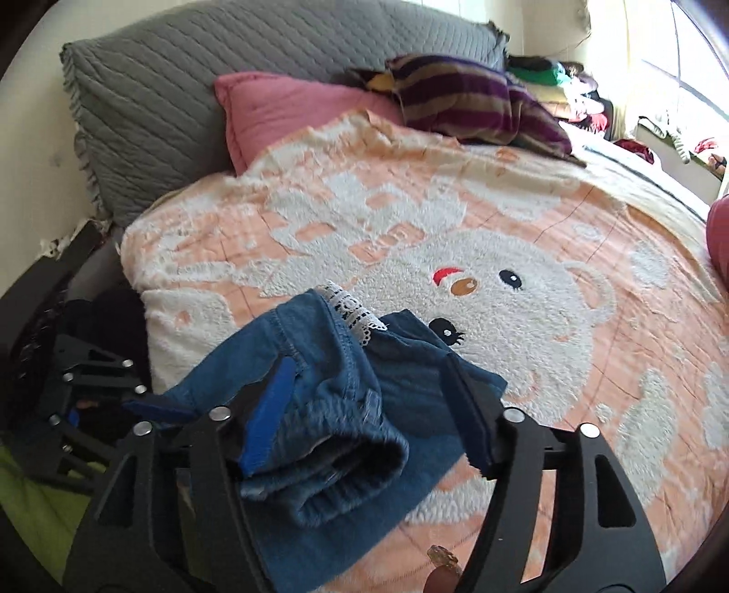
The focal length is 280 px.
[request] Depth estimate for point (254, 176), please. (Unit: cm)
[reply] about 51.1 cm
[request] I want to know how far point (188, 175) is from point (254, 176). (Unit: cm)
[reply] about 24.3 cm
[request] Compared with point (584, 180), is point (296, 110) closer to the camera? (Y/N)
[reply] N
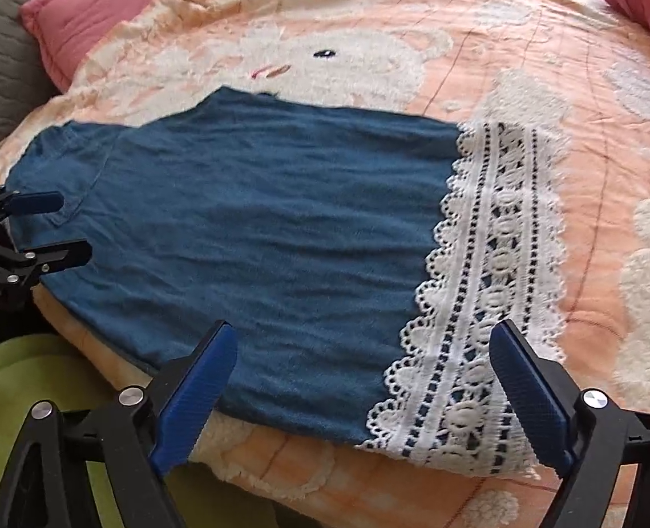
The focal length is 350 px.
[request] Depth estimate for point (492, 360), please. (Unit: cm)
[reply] about 10.6 cm
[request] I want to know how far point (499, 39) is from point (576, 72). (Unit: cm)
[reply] about 11.5 cm
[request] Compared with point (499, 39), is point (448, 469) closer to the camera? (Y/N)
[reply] Y
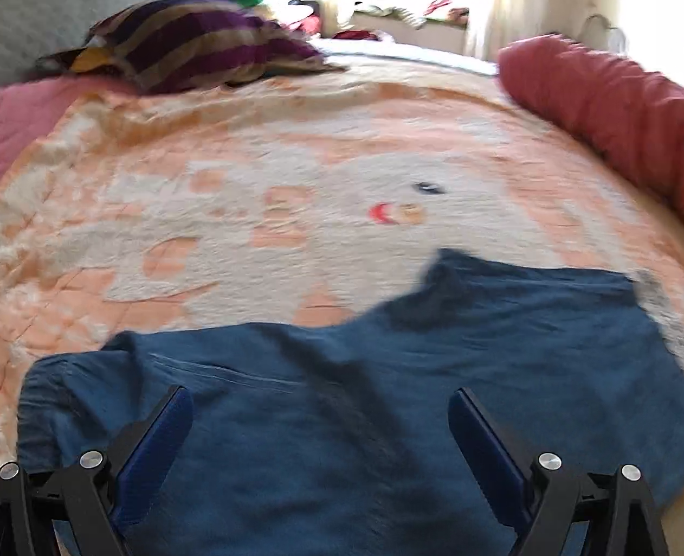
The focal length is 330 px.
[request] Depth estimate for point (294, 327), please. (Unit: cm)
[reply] about 19.0 cm
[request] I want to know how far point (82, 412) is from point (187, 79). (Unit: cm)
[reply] about 62.7 cm
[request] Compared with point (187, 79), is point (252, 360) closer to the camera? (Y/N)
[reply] Y
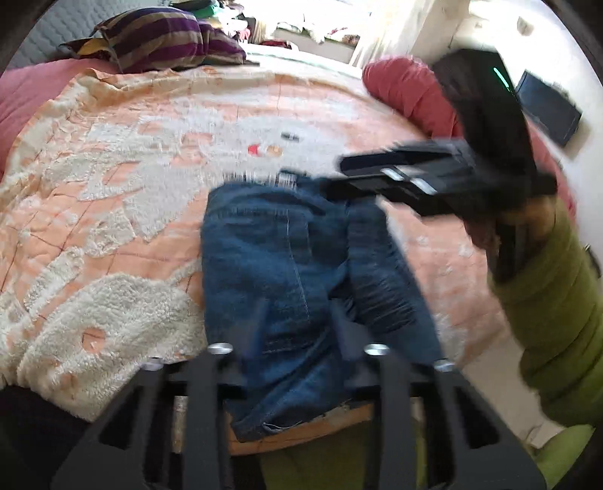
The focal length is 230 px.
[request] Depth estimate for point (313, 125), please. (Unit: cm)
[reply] about 41.6 cm
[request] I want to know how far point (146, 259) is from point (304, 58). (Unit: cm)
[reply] about 148.1 cm
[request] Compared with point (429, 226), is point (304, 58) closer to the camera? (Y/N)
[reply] N
